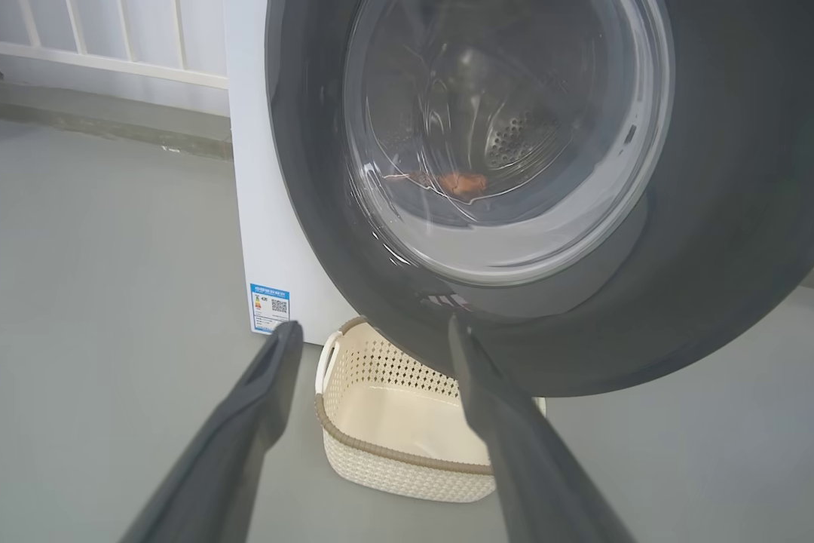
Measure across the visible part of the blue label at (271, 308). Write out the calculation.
Physical span ~ 6.6 cm
Endpoints: (251, 308), (289, 308)
Apparent span = 289 - 251 = 38 px
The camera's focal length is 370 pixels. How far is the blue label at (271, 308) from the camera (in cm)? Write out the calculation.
Depth = focal length * physical span / apparent span = 370 * 6.6 / 38 = 64.3 cm
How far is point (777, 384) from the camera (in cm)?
76.0
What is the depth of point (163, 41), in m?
1.092
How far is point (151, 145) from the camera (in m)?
1.194
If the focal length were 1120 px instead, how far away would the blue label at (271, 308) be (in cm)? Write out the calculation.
Depth = focal length * physical span / apparent span = 1120 * 6.6 / 38 = 194.5 cm
